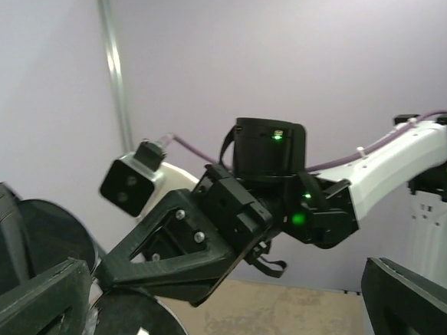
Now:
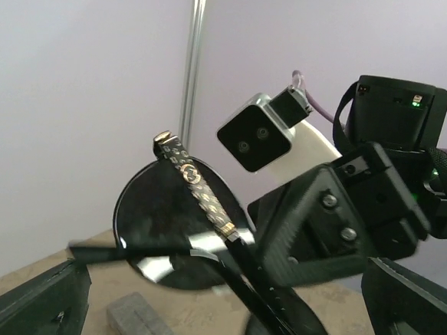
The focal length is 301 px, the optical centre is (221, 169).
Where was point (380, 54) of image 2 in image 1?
[279, 78]
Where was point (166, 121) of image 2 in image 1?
hidden
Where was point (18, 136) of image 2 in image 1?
out of view
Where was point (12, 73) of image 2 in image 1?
out of view
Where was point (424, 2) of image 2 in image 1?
[297, 30]
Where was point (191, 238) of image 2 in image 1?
hidden
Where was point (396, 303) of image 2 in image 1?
on the gripper
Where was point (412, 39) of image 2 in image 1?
[299, 60]
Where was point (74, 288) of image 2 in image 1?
on the gripper
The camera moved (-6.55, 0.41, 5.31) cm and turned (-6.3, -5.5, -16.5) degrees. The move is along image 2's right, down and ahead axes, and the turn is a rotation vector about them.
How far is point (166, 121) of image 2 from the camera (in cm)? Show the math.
In image 1: hidden, so can't triangulate
Depth by eye ≈ 90.0 cm
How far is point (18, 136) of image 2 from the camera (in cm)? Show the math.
In image 1: out of view, so can't triangulate
Depth by eye ≈ 55.4 cm
